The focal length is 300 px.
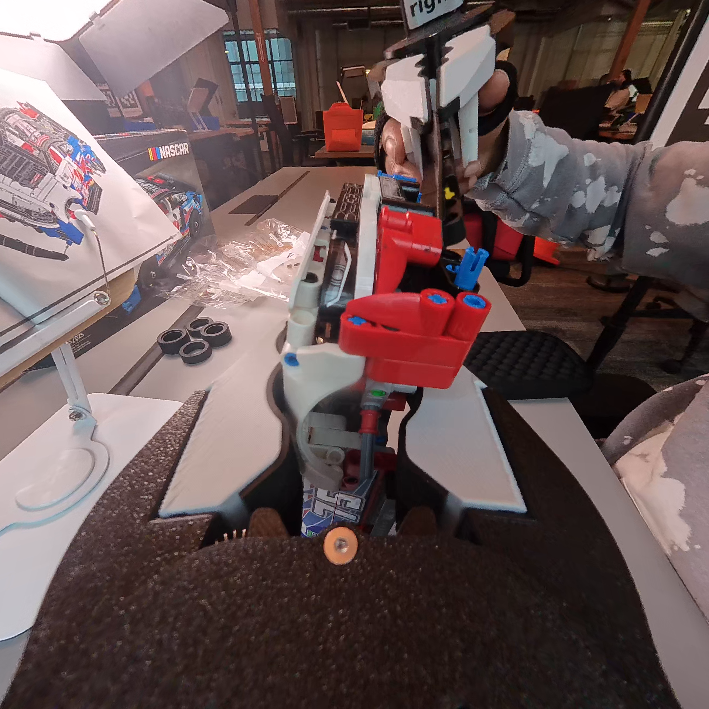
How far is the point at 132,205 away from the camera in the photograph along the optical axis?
36.8 cm

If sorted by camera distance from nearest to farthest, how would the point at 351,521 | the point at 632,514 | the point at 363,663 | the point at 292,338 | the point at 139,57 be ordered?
the point at 363,663 < the point at 292,338 < the point at 351,521 < the point at 632,514 < the point at 139,57

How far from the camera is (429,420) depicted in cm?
8.2

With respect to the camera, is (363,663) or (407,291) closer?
(363,663)

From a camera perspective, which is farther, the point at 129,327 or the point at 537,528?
the point at 129,327

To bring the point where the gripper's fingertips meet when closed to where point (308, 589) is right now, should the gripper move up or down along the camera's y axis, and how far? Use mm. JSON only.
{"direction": "down", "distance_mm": 51}

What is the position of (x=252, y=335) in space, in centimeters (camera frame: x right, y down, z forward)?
(-17.0, -3.1, 49.8)

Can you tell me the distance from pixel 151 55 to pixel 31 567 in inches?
25.66

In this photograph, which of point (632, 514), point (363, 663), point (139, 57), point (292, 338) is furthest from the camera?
point (139, 57)

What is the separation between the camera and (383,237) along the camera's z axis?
0.257 ft

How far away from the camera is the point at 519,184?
0.30 m

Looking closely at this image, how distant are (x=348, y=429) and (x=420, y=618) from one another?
62 millimetres

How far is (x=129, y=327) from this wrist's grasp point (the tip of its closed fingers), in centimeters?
54.2

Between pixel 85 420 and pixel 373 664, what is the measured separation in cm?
44.8

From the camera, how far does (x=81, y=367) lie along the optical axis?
443mm

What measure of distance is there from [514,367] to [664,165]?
0.25 m

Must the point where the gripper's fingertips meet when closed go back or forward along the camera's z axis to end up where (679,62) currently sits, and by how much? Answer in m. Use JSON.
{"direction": "forward", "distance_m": 0.310}

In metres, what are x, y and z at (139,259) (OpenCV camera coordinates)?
(-0.241, -0.106, 0.334)

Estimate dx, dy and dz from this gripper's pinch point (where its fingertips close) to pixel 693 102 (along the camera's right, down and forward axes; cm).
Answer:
(52.8, -37.8, 31.0)

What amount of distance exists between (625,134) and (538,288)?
2.21 m

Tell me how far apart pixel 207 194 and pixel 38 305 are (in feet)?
12.44

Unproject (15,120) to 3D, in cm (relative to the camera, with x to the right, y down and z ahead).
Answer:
(-30.2, -20.9, 26.5)

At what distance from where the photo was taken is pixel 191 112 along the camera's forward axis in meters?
2.74

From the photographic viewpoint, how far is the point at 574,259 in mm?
2441

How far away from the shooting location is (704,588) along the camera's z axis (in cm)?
22.2

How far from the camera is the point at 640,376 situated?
1.40 m

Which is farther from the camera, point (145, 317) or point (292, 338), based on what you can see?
point (145, 317)
